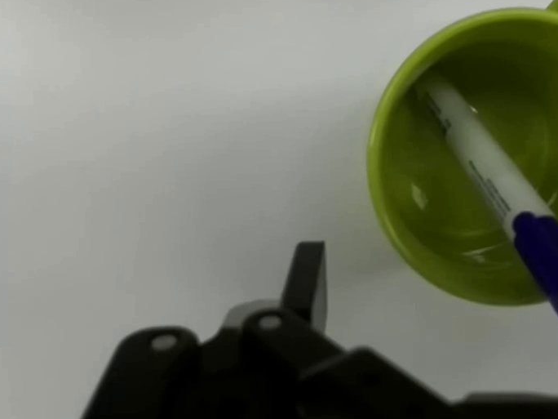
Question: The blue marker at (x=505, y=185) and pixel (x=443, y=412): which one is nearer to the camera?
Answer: pixel (x=443, y=412)

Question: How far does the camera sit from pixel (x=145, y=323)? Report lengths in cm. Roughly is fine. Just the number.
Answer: 29

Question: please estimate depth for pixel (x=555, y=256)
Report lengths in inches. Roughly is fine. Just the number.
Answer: 6

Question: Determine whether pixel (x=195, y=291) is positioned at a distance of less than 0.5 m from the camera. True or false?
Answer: true

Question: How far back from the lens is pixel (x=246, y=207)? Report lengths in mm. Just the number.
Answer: 274

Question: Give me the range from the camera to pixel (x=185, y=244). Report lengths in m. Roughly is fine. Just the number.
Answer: 0.28

